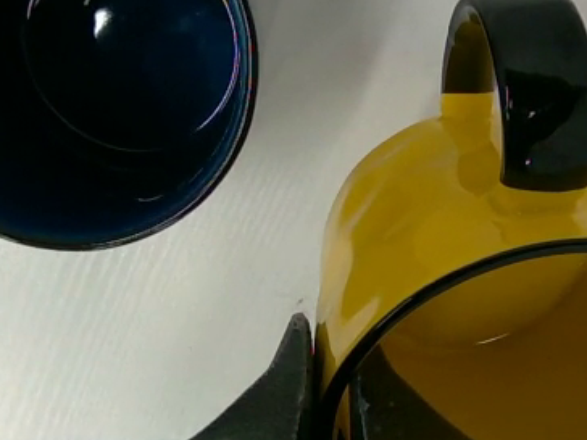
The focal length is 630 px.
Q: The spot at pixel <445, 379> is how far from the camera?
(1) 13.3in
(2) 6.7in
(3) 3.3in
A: 2
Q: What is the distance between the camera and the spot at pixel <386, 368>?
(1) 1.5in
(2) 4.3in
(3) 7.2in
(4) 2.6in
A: 2
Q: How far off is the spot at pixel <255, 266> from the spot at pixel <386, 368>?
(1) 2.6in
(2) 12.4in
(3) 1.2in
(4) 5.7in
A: 4
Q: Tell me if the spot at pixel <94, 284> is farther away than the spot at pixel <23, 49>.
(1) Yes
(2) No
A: 1
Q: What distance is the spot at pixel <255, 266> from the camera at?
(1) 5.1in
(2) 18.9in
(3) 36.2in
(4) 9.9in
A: 4
